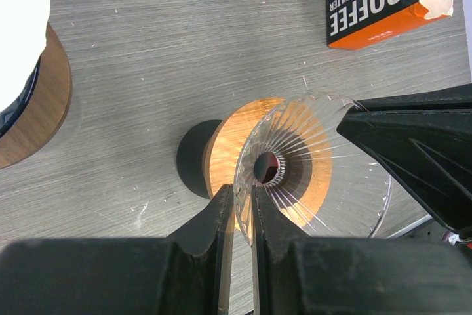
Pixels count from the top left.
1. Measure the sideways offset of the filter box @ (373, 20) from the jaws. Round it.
Right 15 cm.
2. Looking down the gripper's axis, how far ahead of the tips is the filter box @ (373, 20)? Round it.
24 cm.
